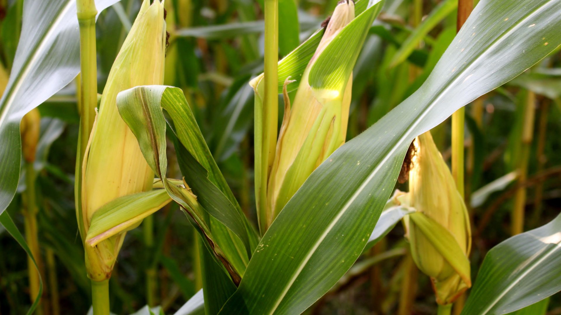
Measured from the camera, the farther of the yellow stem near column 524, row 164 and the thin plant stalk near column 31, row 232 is the yellow stem.
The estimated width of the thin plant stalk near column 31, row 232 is 1.8 centimeters.
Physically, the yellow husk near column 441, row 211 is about 19.3 centimeters in length.
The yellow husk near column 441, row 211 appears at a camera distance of 65.7 centimeters.
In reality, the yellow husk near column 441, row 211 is 6.7 centimeters wide.
